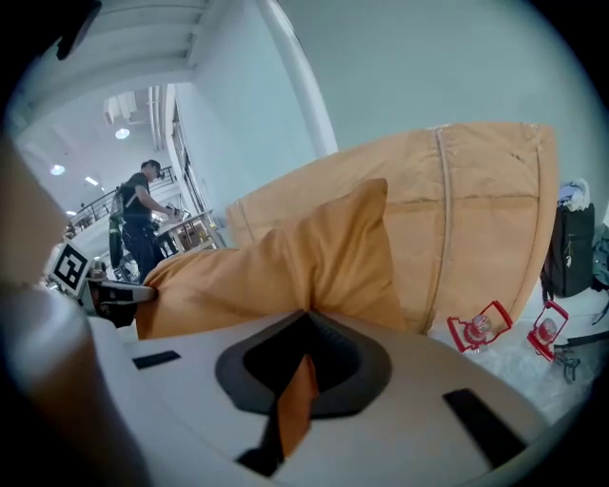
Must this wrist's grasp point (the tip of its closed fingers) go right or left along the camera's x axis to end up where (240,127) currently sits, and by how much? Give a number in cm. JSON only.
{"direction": "left", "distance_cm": 44.9}

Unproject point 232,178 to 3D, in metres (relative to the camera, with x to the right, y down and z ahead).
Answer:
(-0.659, -0.550, 1.142)

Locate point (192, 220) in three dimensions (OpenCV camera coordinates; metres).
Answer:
(-1.190, -0.208, 1.268)

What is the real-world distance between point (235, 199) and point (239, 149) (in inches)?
19.33

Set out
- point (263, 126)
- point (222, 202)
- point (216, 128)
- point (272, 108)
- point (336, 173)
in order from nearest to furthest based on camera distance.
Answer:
point (336, 173) → point (272, 108) → point (263, 126) → point (216, 128) → point (222, 202)

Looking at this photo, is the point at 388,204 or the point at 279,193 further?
the point at 279,193

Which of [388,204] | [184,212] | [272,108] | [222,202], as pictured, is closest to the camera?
[388,204]

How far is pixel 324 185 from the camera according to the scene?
559 millimetres

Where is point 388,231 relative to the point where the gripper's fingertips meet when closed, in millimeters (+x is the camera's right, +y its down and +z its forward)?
(302, -84, 373)

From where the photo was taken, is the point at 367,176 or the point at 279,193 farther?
the point at 279,193

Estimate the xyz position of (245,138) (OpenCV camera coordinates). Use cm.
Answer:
(-40.6, -68.0, 80.3)

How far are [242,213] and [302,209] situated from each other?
669 mm

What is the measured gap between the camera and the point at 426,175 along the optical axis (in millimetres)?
324

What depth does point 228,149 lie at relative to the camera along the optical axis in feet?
3.248

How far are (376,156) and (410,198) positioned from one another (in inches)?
6.69

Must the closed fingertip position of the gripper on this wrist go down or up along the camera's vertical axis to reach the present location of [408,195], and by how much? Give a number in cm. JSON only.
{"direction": "up", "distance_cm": 19.2}

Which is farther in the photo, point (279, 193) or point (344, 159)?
point (279, 193)

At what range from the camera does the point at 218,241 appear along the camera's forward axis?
4.662 feet

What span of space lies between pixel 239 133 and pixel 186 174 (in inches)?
197.10

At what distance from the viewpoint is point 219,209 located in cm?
176.5

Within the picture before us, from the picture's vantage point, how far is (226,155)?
3.432ft

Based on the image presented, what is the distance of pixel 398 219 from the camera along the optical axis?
0.440 meters

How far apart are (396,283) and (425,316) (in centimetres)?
22.2

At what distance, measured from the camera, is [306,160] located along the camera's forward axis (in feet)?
1.981

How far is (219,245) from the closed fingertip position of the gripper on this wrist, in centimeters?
161.9

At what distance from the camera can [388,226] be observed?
1.546ft

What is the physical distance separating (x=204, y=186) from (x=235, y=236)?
1220 millimetres
